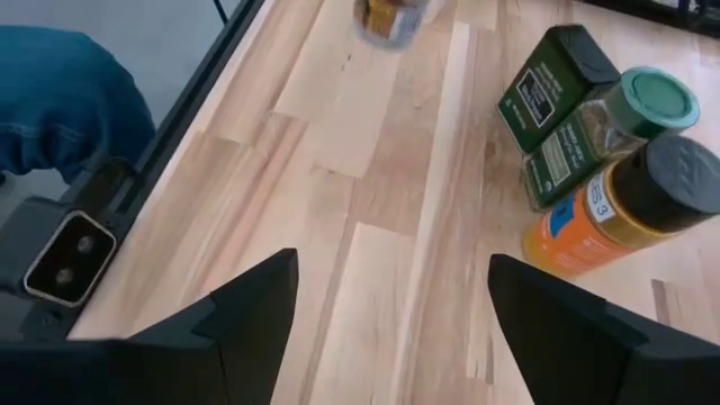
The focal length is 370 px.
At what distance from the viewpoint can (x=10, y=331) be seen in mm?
199

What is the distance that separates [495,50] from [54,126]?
467 millimetres

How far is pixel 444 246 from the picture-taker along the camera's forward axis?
26.1 centimetres

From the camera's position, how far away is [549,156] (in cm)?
26.0

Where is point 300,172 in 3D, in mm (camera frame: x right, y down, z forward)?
(-45, -24, 272)

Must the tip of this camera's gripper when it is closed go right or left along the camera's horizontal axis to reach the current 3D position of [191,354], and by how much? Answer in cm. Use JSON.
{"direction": "left", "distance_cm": 3.5}

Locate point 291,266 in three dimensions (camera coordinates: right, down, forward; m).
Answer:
(-0.018, 0.016, 0.096)

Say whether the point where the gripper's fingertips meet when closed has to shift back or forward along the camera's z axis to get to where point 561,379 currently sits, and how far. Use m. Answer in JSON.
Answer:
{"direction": "back", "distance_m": 0.035}

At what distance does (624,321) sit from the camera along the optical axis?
0.217 ft

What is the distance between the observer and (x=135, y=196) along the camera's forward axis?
0.803ft

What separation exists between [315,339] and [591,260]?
175mm

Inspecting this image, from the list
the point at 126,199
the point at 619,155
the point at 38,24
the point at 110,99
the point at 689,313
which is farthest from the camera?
the point at 38,24

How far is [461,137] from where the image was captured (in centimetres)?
30.8

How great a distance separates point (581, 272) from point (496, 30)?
0.265 meters

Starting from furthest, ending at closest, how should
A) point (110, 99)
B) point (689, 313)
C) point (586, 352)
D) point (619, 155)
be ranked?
point (110, 99) > point (689, 313) > point (619, 155) > point (586, 352)

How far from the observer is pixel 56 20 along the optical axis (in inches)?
50.60

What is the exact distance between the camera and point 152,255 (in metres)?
0.230

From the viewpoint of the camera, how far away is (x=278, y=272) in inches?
3.46

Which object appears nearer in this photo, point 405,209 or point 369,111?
point 405,209

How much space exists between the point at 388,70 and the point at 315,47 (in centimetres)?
7.0

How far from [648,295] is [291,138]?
0.953 ft

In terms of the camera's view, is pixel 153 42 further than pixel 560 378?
Yes

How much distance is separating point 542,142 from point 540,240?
75mm

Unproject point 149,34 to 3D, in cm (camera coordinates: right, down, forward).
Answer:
(-76.6, -61.6, 130.0)

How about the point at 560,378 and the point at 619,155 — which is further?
the point at 619,155

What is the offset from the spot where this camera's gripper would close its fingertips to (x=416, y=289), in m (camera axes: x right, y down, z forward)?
(0.026, 0.038, 0.135)

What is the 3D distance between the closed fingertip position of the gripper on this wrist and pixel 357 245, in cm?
14.4
